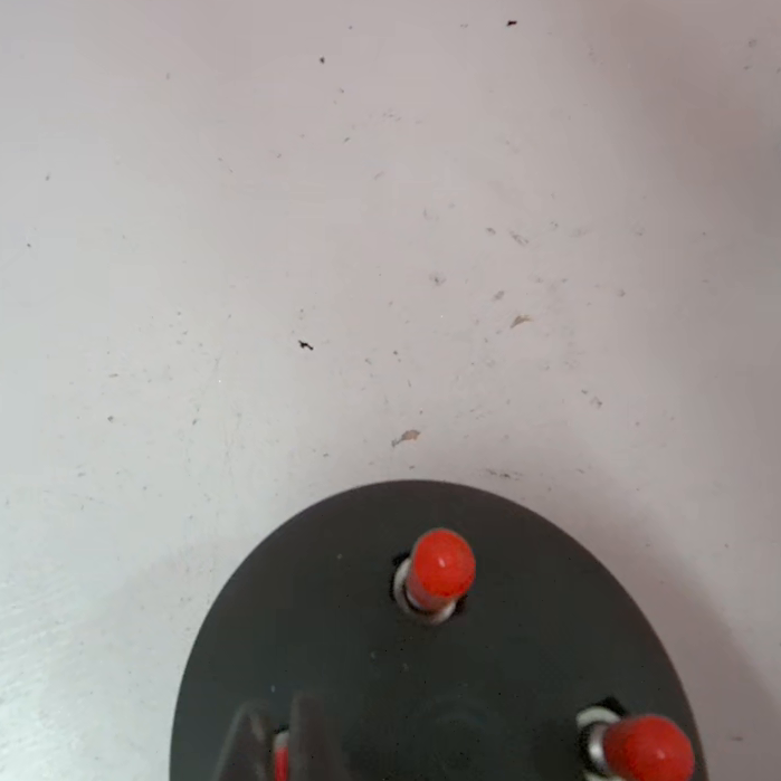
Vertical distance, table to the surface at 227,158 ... 0 cm
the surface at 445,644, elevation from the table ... 12 cm
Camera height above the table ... 27 cm
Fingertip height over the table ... 16 cm
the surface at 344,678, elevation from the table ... 11 cm
